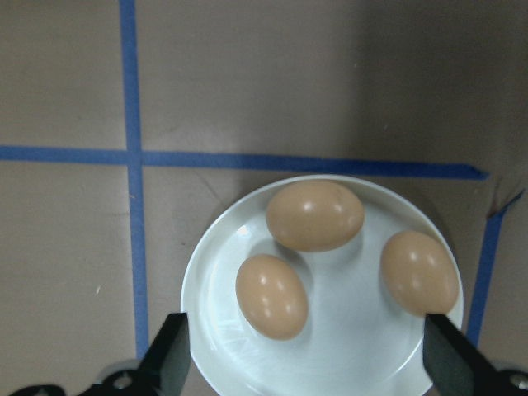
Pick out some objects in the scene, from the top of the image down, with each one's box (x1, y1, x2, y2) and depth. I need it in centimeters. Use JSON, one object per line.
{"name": "white plate", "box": [181, 175, 455, 396], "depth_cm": 27.0}
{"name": "brown egg", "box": [266, 180, 365, 252], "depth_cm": 22.1}
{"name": "brown egg", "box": [381, 231, 459, 316], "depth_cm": 22.6}
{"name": "brown egg", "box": [236, 254, 308, 340], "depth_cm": 23.1}

